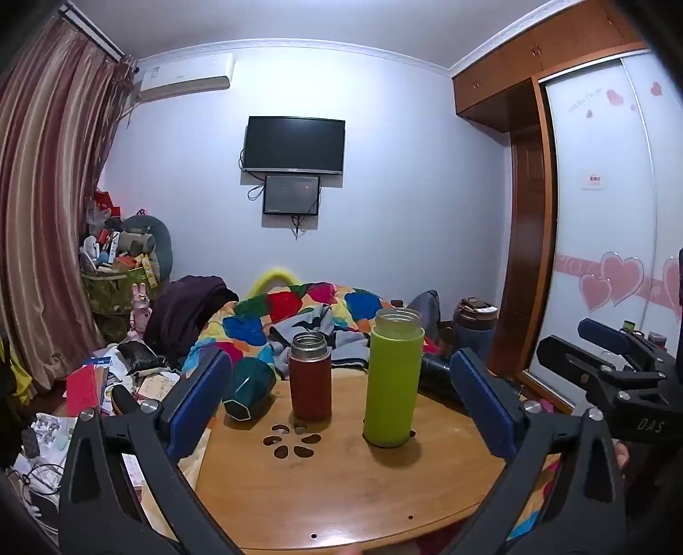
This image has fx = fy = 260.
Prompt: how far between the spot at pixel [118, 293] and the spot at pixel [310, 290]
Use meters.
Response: ~1.38m

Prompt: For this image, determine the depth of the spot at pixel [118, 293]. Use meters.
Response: ~1.28m

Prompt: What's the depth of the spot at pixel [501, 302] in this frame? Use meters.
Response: ~2.41m

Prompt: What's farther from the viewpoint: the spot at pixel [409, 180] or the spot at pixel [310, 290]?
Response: The spot at pixel [409, 180]

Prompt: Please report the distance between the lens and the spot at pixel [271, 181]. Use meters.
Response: ~1.78m

